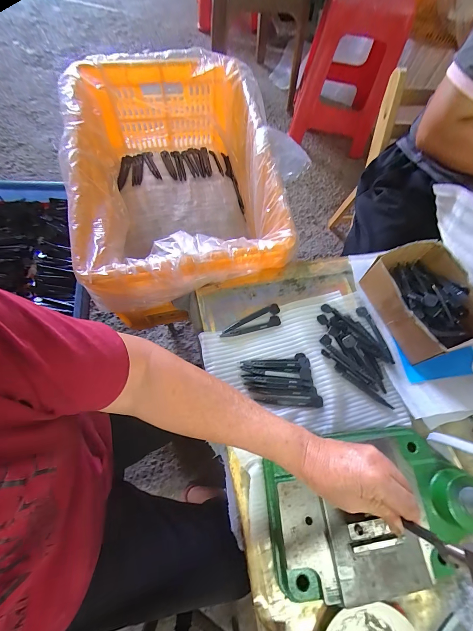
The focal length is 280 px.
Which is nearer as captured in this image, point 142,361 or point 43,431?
point 43,431

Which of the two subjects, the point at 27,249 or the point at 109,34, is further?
the point at 109,34

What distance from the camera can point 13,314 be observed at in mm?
194

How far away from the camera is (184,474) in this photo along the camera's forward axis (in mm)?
811

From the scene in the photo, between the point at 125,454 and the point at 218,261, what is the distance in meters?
0.35

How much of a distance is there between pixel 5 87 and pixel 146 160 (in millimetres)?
863

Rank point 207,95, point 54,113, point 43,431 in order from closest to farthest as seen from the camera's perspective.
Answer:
point 43,431, point 207,95, point 54,113

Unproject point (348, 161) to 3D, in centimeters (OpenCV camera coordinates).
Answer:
(48.7, -66.6, 124.8)

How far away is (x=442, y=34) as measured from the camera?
1.00 meters

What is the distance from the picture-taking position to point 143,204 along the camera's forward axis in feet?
2.19

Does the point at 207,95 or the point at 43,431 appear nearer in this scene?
the point at 43,431

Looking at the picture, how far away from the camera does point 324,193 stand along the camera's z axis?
122.2 centimetres

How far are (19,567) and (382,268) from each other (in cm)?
49.7

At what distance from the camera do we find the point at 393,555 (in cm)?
29.7

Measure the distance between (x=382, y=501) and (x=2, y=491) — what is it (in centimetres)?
29.4

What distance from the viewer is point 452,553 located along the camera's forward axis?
0.651 feet

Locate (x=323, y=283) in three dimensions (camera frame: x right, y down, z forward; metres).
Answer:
(0.146, -0.053, 0.476)

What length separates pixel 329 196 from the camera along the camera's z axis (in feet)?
3.99

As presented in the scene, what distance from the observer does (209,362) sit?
1.303 ft

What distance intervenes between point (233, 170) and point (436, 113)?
42.3 cm

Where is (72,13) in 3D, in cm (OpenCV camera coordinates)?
(-63.7, -117.0, 114.7)

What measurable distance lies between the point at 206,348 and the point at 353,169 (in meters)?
1.19

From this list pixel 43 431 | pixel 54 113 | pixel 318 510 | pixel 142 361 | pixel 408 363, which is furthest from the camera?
pixel 54 113
